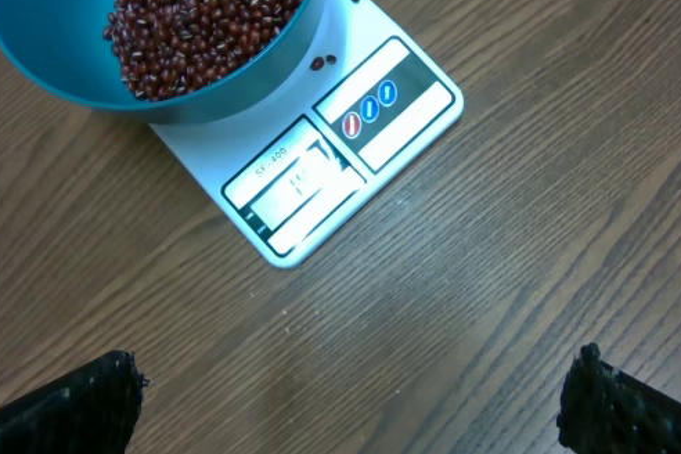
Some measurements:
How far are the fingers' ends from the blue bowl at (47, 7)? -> about 10.1 in
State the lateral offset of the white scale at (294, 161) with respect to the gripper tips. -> 1.5 in left
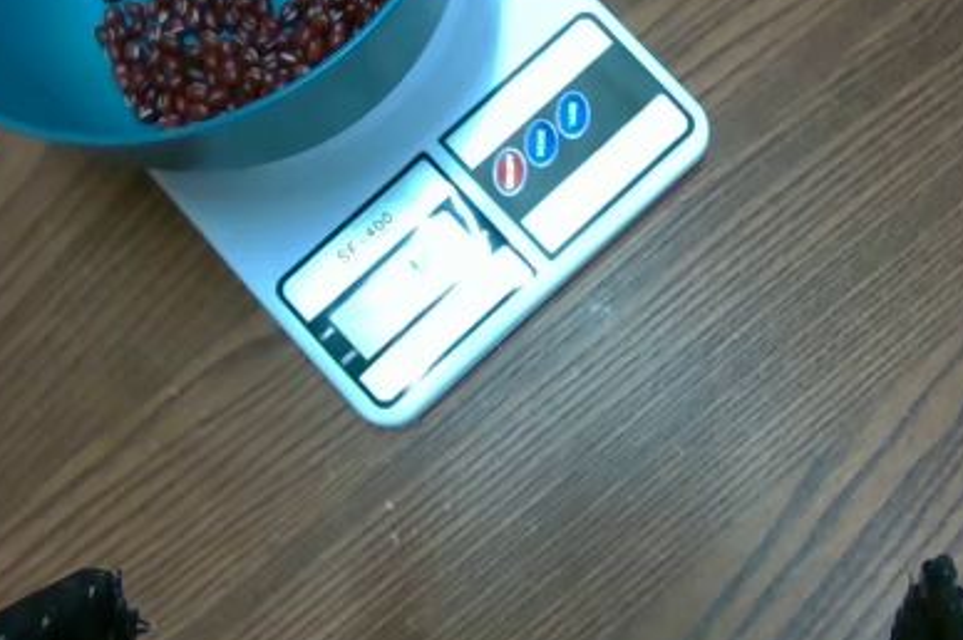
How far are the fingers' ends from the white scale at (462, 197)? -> about 7.5 in
